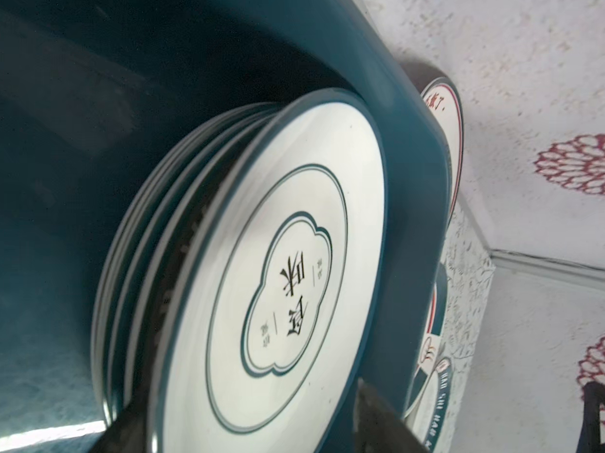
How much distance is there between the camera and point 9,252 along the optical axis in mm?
96

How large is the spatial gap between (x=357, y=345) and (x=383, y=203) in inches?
3.66

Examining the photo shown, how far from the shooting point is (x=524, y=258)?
84.7 cm

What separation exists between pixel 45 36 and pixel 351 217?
155 millimetres

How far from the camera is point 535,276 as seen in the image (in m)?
0.850

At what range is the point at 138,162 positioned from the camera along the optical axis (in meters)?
0.125

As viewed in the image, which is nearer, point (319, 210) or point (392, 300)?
point (319, 210)

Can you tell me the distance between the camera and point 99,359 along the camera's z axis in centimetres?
9.6

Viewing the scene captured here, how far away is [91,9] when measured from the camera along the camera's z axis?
0.098 meters

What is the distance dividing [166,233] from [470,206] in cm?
64.8

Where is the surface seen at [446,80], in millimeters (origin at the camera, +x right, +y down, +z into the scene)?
(138, -135, 340)

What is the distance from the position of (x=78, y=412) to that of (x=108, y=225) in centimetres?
7.4

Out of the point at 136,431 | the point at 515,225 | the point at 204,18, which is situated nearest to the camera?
the point at 136,431

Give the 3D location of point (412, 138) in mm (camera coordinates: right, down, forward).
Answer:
(58, -46, 188)

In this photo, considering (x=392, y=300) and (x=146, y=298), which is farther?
(x=392, y=300)

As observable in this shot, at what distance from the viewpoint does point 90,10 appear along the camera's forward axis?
0.098 m

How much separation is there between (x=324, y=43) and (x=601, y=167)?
462 millimetres

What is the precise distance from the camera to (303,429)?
0.200m

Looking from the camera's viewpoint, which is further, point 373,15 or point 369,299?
point 373,15

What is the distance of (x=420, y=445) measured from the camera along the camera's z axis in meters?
0.075

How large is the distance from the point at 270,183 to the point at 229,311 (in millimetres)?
48

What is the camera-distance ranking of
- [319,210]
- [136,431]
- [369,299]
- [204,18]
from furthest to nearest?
1. [369,299]
2. [319,210]
3. [204,18]
4. [136,431]

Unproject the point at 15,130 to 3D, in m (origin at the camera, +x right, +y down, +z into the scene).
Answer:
(-0.091, -0.028, 0.091)
